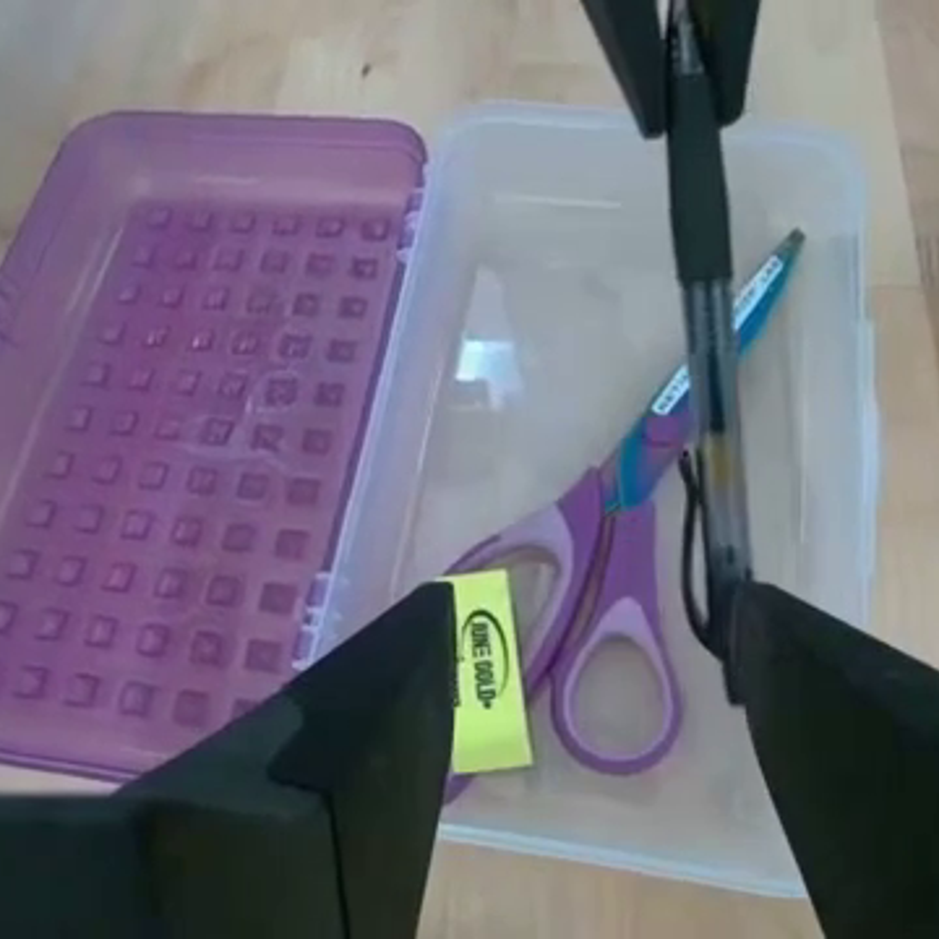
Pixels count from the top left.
Prompt: Which of the purple-handled scissors or the yellow eraser sits with a smaller gap to the image's lower border?
Response: the yellow eraser

Prompt: If you slide a sheet of paper up over the printed photo from its bottom edge, which of the purple-handled scissors or the yellow eraser gets hidden first?
Response: the yellow eraser

